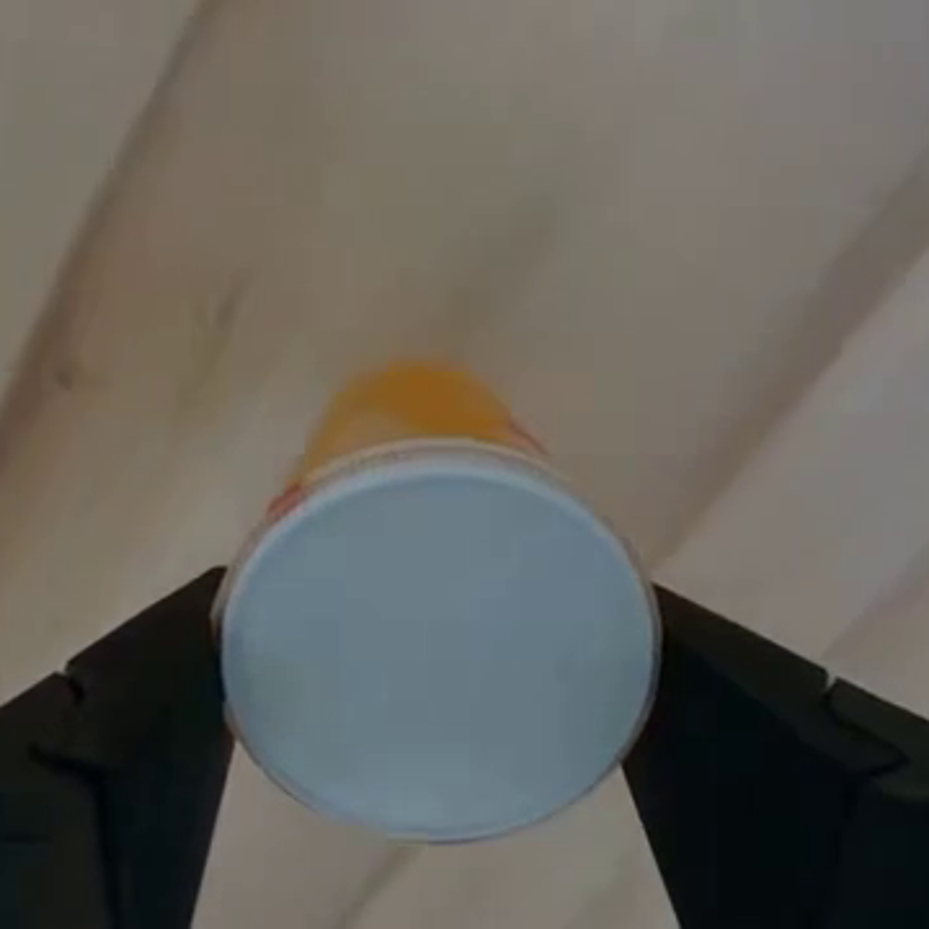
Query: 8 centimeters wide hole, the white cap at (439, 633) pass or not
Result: Yes
